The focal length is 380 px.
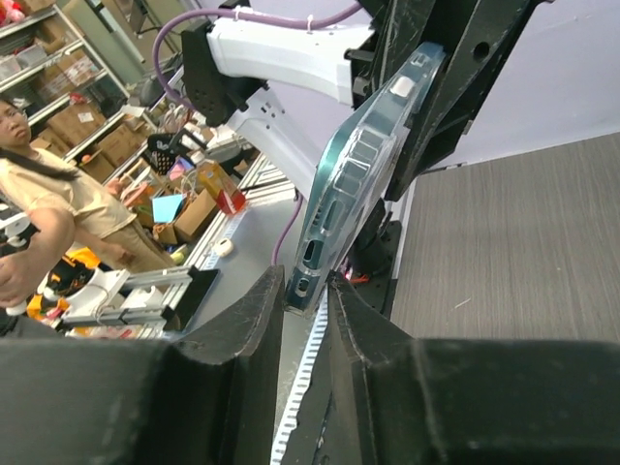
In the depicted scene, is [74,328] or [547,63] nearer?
[547,63]

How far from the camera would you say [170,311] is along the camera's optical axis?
2.665 ft

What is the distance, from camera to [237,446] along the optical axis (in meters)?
0.067

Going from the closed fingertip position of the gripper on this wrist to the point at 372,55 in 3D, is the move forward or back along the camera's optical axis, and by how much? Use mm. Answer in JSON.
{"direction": "forward", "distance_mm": 176}

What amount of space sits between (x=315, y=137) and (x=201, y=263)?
40.8 cm

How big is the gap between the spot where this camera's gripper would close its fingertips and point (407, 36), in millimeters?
130

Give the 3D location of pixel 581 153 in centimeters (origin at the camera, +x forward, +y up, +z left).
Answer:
(59.4, 12.4, -42.8)

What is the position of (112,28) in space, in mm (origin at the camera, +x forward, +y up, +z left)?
(3701, 2009, 1958)

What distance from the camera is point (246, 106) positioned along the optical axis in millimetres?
469

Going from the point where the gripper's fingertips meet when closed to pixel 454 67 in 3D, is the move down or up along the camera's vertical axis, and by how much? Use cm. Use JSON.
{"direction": "up", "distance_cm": 9.7}

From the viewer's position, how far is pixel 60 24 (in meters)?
3.380

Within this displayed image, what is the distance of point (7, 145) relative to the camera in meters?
1.422

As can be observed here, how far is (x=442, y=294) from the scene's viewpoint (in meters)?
0.534

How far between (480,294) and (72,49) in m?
4.144

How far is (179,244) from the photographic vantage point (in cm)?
291.3

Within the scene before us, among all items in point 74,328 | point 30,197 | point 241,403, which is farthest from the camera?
point 30,197

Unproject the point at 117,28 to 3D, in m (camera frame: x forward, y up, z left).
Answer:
(3.724, 2.021, 1.922)

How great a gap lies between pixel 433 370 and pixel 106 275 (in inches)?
43.46

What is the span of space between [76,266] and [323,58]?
90.1 centimetres

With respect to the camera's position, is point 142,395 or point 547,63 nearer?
point 142,395

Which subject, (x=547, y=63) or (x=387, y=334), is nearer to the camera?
(x=387, y=334)

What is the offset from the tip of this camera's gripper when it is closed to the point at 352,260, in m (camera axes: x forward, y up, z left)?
(0.445, -0.026, -0.066)

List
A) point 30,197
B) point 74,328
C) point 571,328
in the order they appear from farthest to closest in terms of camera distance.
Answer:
point 30,197
point 74,328
point 571,328

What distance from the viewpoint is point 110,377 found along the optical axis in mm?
33

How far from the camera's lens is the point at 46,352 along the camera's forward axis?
0.109 feet

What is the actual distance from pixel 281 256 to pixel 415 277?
302mm

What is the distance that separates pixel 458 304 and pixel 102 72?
13.702 feet
